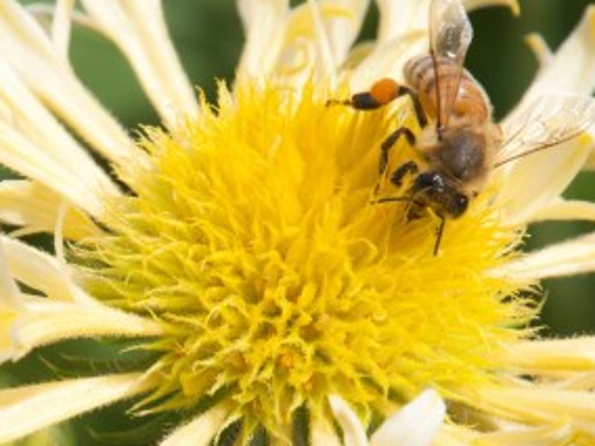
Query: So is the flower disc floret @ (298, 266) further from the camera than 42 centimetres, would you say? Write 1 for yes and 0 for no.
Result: 0
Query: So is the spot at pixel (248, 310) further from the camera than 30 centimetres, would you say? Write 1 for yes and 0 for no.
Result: 0
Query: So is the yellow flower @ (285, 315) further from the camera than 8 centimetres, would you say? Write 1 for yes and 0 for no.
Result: 1
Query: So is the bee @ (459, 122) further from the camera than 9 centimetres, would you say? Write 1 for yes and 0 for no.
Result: 1
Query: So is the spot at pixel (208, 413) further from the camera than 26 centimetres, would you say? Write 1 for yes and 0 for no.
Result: 0
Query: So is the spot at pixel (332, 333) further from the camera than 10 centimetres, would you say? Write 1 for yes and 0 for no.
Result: 1
